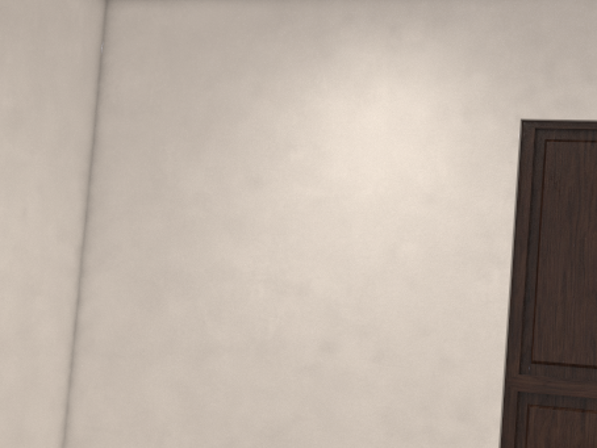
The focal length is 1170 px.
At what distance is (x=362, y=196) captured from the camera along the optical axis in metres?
5.36

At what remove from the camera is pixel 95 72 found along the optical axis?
5.94m

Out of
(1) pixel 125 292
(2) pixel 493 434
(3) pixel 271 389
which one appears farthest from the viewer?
(1) pixel 125 292

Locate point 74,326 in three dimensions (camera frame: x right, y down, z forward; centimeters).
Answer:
(-110, 51, 587)

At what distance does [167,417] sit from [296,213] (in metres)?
1.16

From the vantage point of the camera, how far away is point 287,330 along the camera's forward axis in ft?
17.8

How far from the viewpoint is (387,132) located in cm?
534

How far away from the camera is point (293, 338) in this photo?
213 inches

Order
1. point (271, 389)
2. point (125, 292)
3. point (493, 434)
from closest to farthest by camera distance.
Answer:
point (493, 434) → point (271, 389) → point (125, 292)

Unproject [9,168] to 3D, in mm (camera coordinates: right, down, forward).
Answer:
(-1288, -247, 5350)

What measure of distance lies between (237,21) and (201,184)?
81cm

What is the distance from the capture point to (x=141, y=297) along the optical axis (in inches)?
226

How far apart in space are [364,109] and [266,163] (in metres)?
0.55

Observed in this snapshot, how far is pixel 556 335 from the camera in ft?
16.4

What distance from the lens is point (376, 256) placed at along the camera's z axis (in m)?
5.30

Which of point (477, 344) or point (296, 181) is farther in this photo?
point (296, 181)

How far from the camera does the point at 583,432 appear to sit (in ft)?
16.1

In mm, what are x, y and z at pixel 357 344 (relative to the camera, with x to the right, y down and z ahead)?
(267, 550, 5293)

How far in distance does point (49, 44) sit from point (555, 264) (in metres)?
2.56

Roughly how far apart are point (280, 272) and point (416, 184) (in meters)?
0.77

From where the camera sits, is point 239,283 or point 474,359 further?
point 239,283

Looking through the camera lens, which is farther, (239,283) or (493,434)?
(239,283)

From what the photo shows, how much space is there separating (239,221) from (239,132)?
432 mm
